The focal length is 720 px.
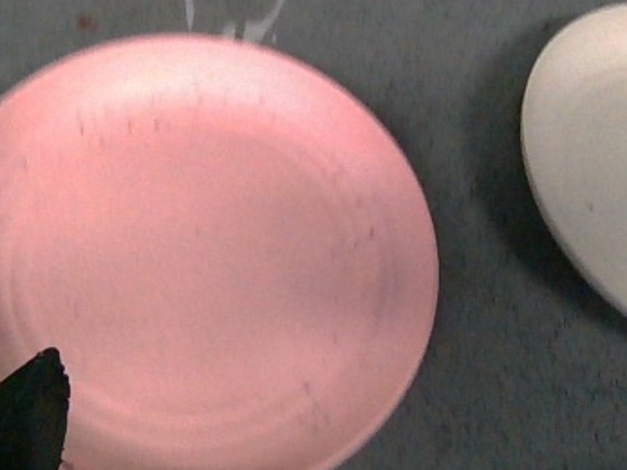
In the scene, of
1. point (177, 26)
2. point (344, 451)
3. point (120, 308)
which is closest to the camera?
point (344, 451)

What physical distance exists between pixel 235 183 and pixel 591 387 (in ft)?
0.64

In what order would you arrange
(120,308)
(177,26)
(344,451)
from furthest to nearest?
(177,26) → (120,308) → (344,451)

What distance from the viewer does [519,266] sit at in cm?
36.7

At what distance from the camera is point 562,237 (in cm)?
32.6

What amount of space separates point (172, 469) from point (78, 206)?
134 mm

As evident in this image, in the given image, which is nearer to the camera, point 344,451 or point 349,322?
point 344,451

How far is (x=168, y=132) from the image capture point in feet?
1.20

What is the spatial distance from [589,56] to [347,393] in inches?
9.78

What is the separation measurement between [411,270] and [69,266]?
0.509 ft

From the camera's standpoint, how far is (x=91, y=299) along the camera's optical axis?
32.0 centimetres

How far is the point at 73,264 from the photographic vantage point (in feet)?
1.07

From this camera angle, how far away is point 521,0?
1.491 feet

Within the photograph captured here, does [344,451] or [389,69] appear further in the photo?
[389,69]

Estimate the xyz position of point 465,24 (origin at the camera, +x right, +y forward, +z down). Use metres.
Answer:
(0.092, 0.438, -0.128)

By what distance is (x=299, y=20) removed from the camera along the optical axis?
1.376 feet

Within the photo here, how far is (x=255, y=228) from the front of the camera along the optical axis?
1.142 feet

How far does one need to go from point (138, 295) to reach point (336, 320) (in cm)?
9.1

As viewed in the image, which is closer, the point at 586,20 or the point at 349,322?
the point at 349,322

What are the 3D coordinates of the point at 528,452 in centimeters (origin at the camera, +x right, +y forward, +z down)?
(9.5, 32.2, 9.6)

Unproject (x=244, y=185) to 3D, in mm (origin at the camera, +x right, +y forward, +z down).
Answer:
(-34, 359, -25)

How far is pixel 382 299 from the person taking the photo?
329mm

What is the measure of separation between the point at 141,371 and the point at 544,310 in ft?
0.64
